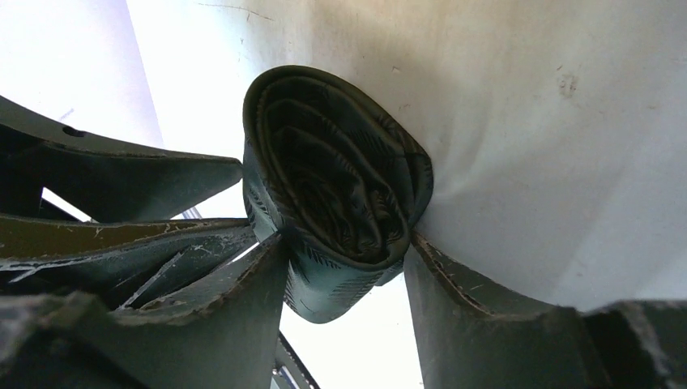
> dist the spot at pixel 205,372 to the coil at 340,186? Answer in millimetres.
87 millimetres
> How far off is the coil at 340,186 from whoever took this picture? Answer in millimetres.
138 millimetres
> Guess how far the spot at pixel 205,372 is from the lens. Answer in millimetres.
62 millimetres
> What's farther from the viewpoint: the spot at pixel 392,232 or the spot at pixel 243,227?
the spot at pixel 243,227
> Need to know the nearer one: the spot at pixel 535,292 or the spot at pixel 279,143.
the spot at pixel 535,292
